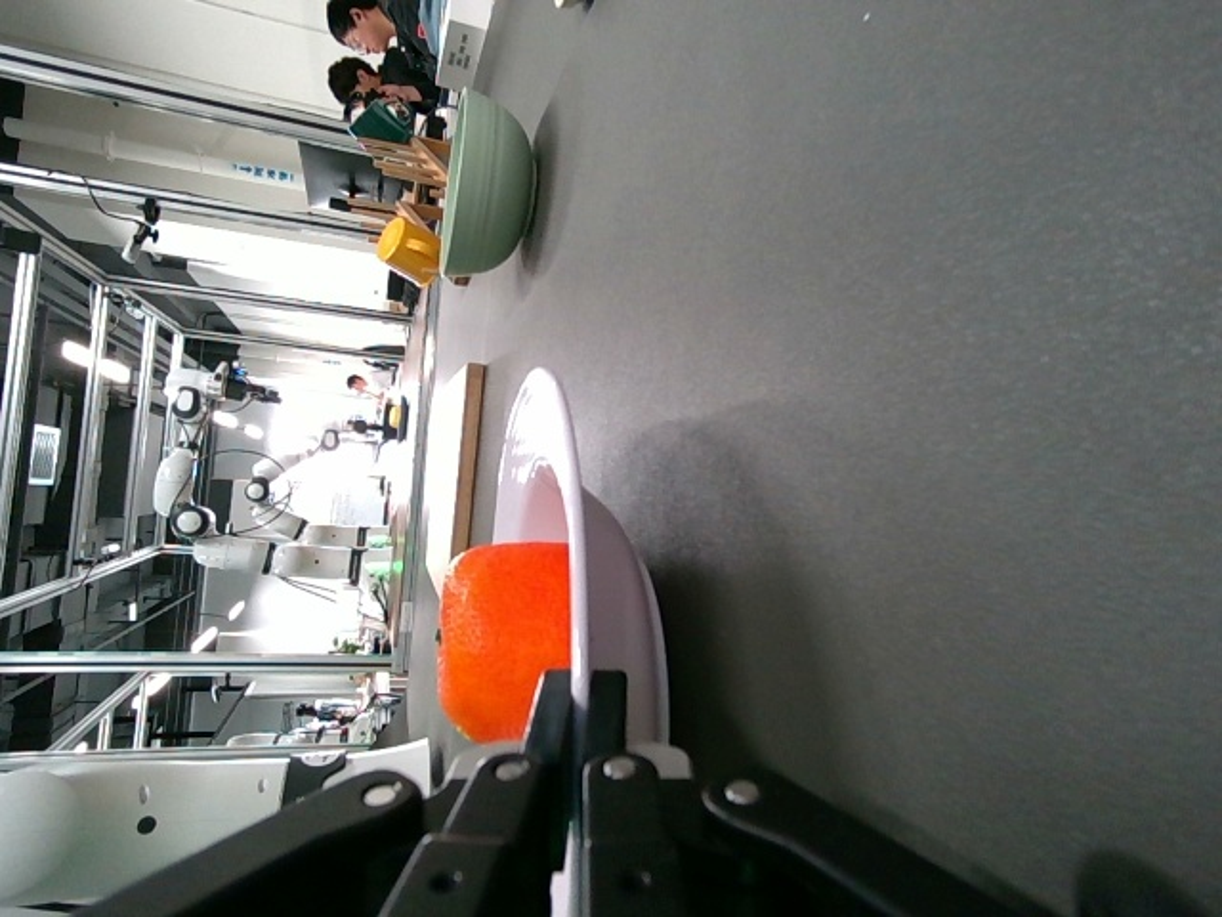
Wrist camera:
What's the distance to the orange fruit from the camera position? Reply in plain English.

The depth is 207 millimeters.

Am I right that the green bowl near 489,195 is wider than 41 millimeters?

yes

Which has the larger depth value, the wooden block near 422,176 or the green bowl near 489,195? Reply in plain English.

the wooden block

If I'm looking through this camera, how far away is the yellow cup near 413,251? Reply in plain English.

It's 966 millimeters away.

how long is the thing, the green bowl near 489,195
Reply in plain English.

I'd put the green bowl near 489,195 at 112 millimeters.

